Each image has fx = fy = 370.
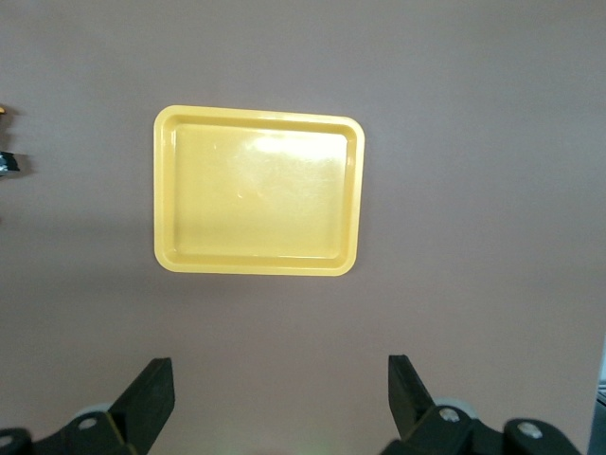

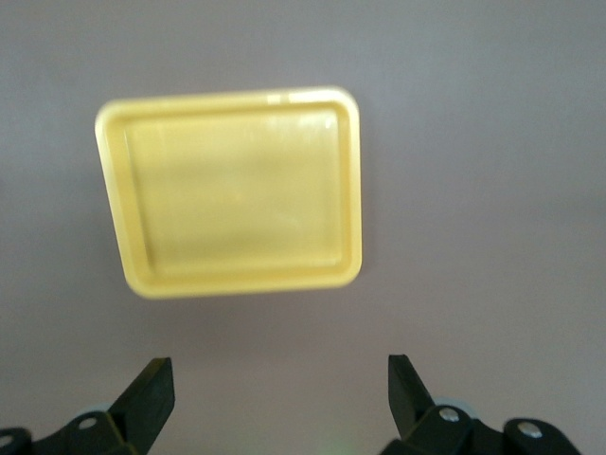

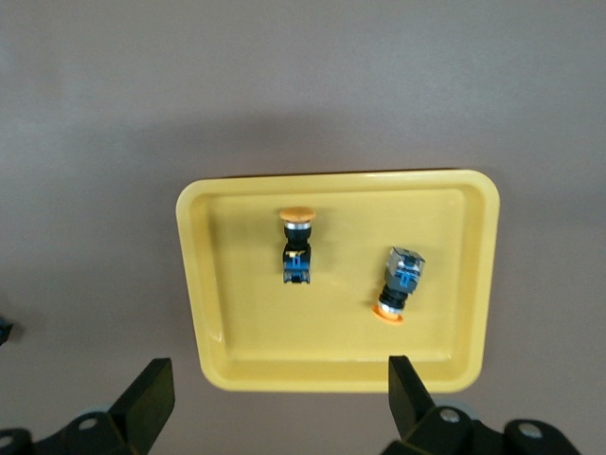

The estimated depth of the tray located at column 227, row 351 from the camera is 47.2 cm.
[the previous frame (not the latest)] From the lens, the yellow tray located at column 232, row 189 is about 51.0 cm away.
